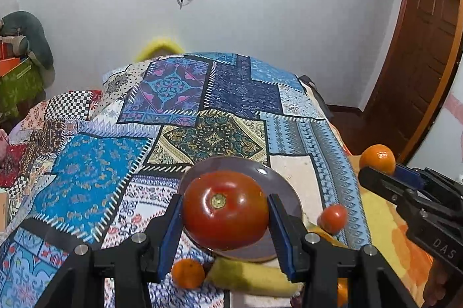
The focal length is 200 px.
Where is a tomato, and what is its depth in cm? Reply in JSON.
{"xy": [225, 207], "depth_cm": 9.7}
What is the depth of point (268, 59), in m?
1.44
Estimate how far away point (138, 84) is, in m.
0.49
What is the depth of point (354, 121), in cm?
192.7
